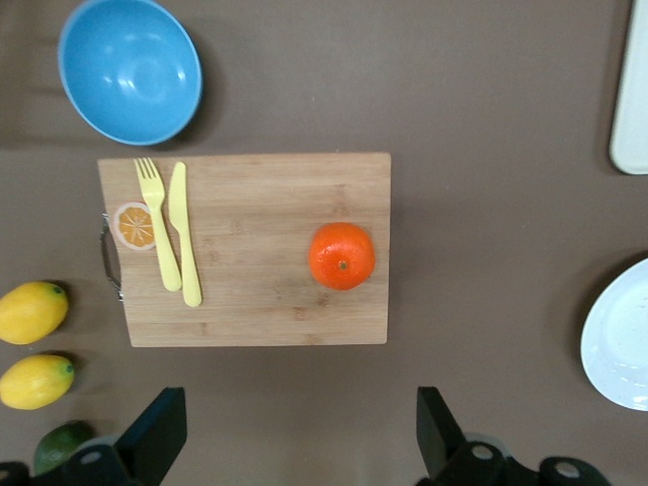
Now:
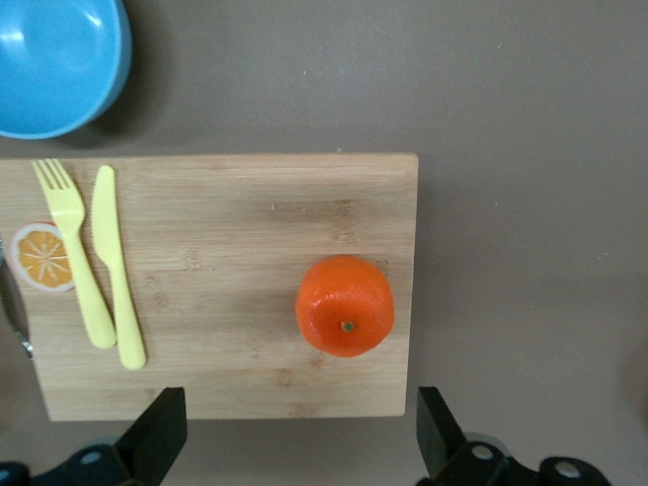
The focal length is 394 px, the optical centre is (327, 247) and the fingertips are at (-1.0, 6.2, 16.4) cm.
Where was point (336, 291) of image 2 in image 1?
[334, 243]
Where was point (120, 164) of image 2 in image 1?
[190, 161]
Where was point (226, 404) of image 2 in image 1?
[257, 334]
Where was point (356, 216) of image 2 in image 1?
[349, 195]
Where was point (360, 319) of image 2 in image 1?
[351, 261]
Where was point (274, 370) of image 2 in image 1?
[292, 308]
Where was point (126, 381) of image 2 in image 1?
[186, 316]
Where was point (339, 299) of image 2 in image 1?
[337, 248]
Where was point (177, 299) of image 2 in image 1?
[225, 255]
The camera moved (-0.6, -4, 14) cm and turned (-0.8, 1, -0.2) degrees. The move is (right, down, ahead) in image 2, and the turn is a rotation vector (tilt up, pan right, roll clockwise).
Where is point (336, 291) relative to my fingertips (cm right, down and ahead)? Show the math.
Match in image 1: (334, 243)
Lens distortion: small
Corrected for the turn = (334, 243) rotated by (0.8, -1, 0.2) degrees = (327, 238)
Parallax in y = 238 - 291 = -53 px
Pixels from centre = 238 - 247 = -9 px
Depth = (focal length * move down - pixels from centre * move ahead) / parallax = (394 * (-4) - (-9) * 14) / (-53) = (-1576 - (-126)) / (-53) = -1450 / (-53) = 27.4 cm
Right of the camera = (x - centre x) * depth / focal length = (336 - 327) * 27.4 / 394 = 0.6 cm
Down from the camera = (y - centre y) * depth / focal length = (291 - 247) * 27.4 / 394 = 3.1 cm
From the fingertips = (right, down, depth) - fingertips = (0.6, 3.1, 27.4) - (-1.0, 6.2, 16.4) = (1.6, -3.1, 11.0) cm
If I closed now, would that point be between the fingertips? no
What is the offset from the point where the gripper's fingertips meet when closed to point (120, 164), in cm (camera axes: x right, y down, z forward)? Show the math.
Match in image 1: (190, 161)
Lens distortion: small
Corrected for the turn = (190, 161) rotated by (0.8, -1, 0.2) degrees = (182, 154)
Parallax in x = 182 - 120 = 62 px
Pixels from centre = 182 - 327 = -145 px
Depth = (focal length * move right - pixels from centre * move ahead) / parallax = (394 * (-0.6) - (-145) * 14) / 62 = (-236.4 - (-2030)) / 62 = 1793.6 / 62 = 28.9 cm
Right of the camera ≈ -15.3 cm
Down from the camera ≈ -6.2 cm
From the fingertips = (right, down, depth) - fingertips = (-15.3, -6.2, 28.9) - (-1.0, 6.2, 16.4) = (-14.3, -12.4, 12.5) cm
If I closed now, would that point be between the fingertips? no
